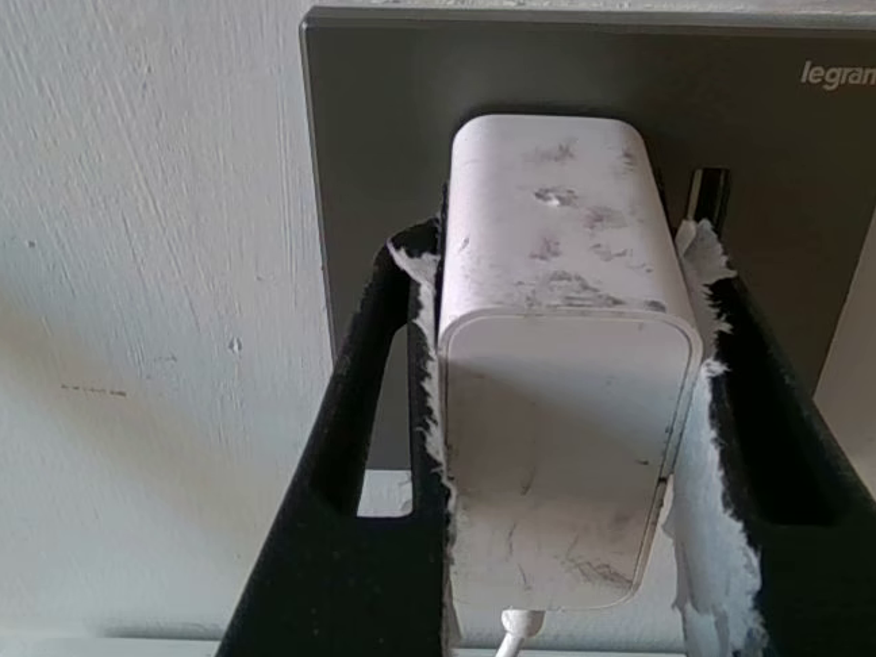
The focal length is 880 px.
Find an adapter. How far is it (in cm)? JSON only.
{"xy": [558, 335], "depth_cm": 9.9}
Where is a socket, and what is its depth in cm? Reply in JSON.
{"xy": [822, 202], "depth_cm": 14.6}
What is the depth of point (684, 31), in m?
0.13
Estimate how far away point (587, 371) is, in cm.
10.1
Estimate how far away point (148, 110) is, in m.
0.15
